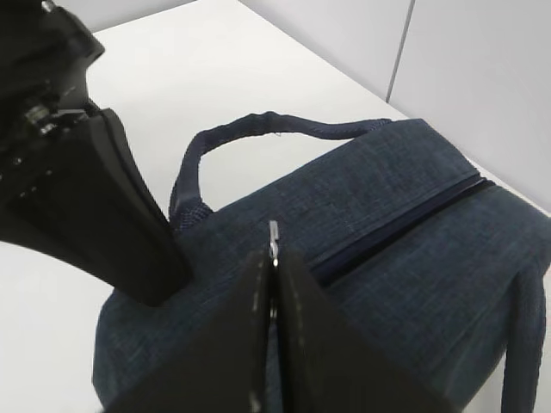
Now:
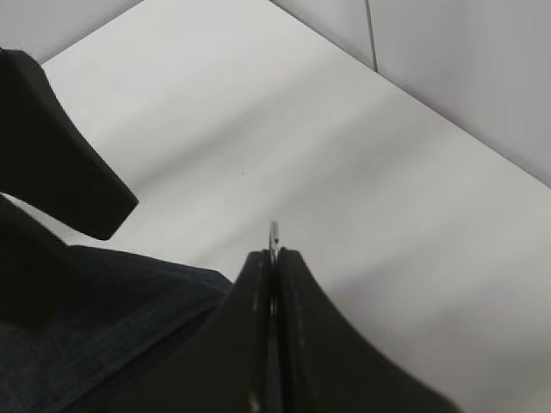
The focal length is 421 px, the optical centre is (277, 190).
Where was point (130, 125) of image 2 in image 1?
[190, 117]
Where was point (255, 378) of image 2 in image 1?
on the gripper
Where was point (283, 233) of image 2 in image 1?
hidden
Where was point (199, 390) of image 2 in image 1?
on the gripper
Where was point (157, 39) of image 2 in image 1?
[197, 52]
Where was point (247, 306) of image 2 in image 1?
on the gripper
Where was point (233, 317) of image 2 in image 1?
on the gripper
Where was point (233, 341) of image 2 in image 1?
on the gripper
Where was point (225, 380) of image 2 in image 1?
on the gripper
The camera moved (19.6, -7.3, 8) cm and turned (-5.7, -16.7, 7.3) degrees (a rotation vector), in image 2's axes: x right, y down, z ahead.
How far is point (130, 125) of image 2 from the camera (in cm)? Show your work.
In image 1: (190, 117)
Lens distortion: small
Without the rotation = (190, 117) rotated by (5.7, 16.7, -7.3) degrees = (302, 79)
Disparity in x = 302 − 130 = 172 px
Pixels from centre = 302 − 277 = 25 px
Depth = (focal length × move right − pixels from centre × move ahead) ÷ disparity = (421 × 19.6 − 25 × 8) ÷ 172 = (8251.6 − 200) ÷ 172 = 8051.6 ÷ 172 = 46.8 cm
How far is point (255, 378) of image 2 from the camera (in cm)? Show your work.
In image 1: it moves with the camera, so can't triangulate
Depth ≈ 6.4 cm
